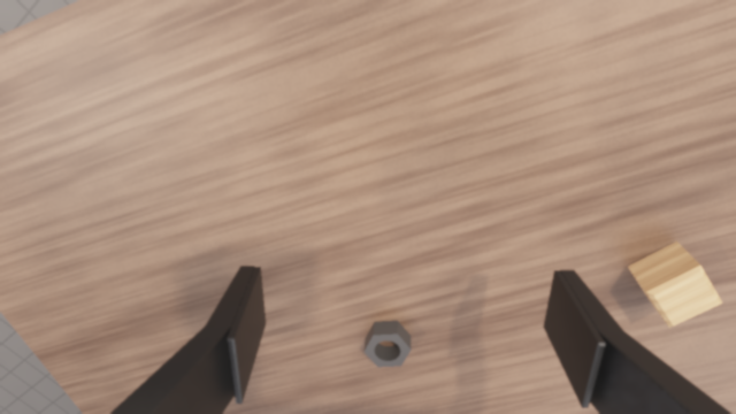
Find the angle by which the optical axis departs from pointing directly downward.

26 degrees.

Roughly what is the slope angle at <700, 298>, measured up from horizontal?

0 degrees.

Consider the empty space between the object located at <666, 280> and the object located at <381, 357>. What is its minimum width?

8.4 cm.

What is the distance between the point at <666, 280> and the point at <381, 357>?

10.4 cm.

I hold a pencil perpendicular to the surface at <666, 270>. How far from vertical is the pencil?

90 degrees.

